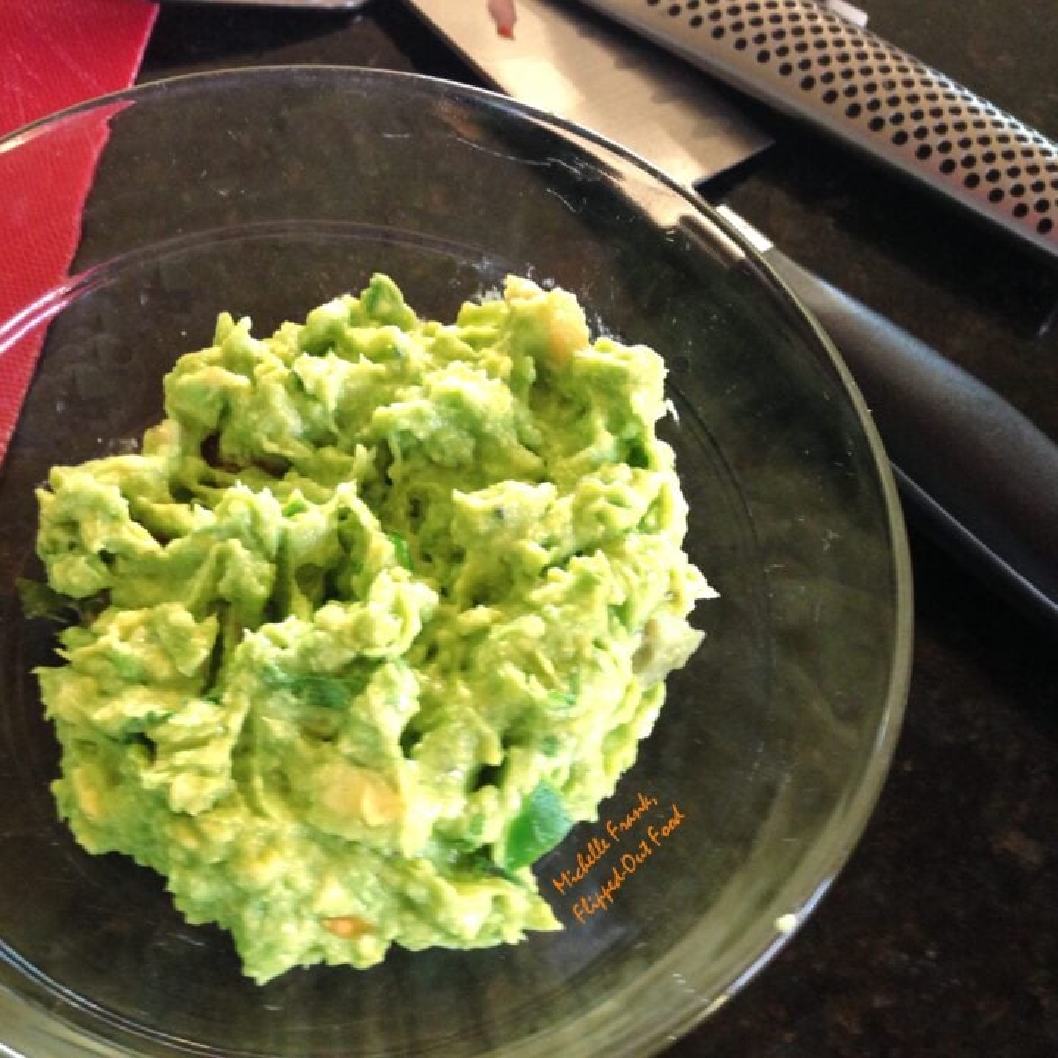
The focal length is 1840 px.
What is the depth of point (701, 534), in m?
0.39
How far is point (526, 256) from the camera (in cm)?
40.9
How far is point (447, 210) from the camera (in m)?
0.41
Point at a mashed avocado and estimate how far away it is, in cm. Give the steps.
Pixel: (368, 622)
Edges: (174, 892), (585, 328)
Apparent size = sqrt((585 - 174)^2 + (892 - 328)^2) = 698 px
Actual size ≈ 12.5 cm
Depth = focal length * actual size / apparent size = 1840 * 12.5 / 698 = 33.0 cm
